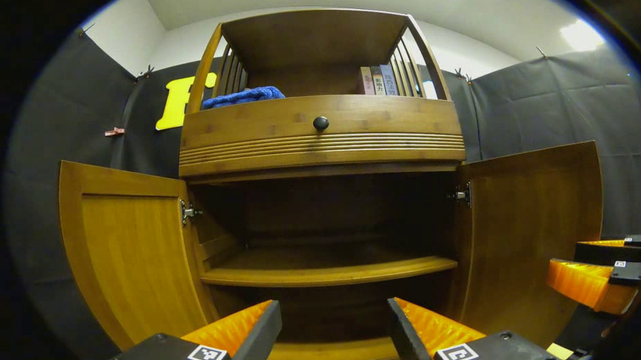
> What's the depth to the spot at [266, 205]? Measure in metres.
0.741 m.
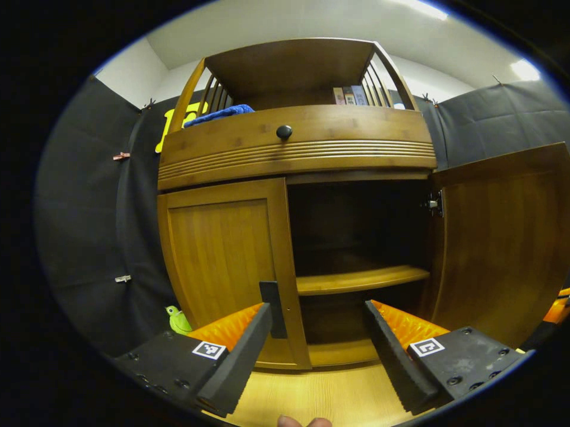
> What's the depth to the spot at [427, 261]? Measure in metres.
0.281 m.
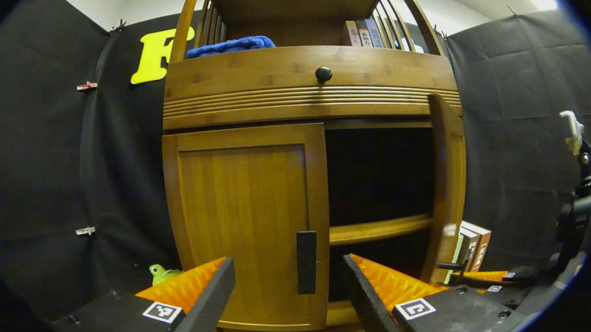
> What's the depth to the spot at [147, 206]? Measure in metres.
0.725 m.
